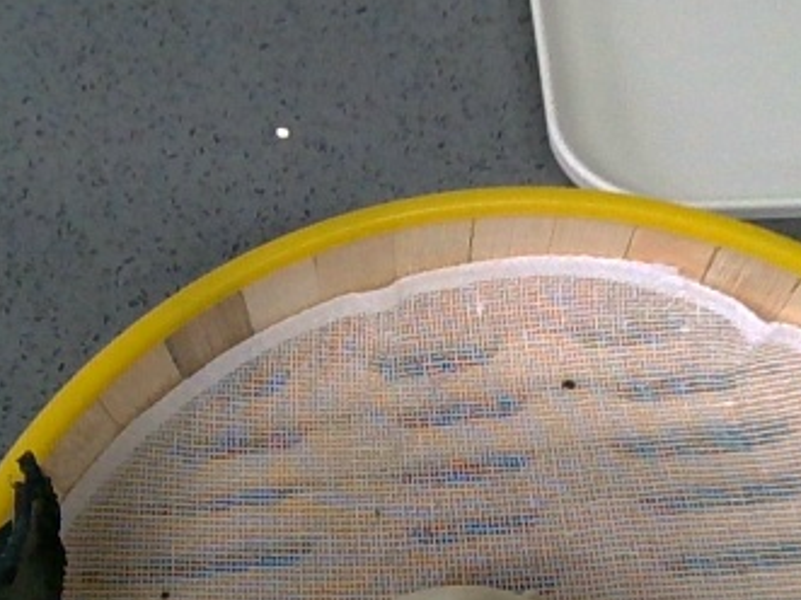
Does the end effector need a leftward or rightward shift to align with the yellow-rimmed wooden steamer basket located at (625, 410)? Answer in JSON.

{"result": "right"}

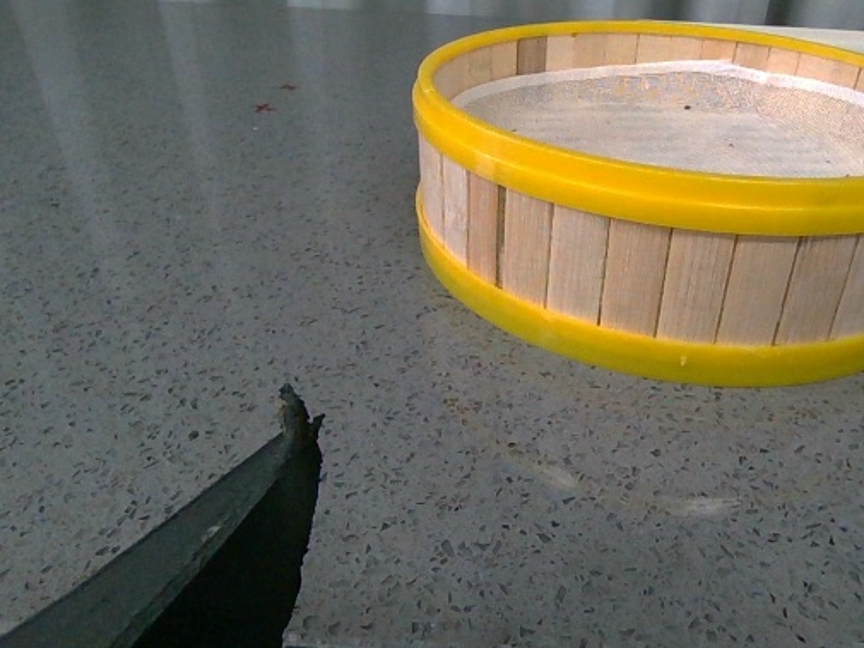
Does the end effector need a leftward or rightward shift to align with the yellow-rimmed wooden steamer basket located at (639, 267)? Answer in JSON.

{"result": "right"}

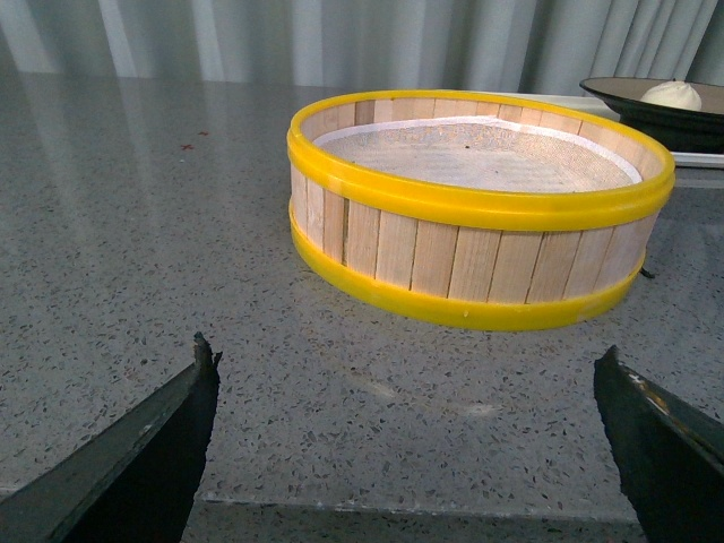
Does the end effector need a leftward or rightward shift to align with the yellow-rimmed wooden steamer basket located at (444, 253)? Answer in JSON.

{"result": "right"}

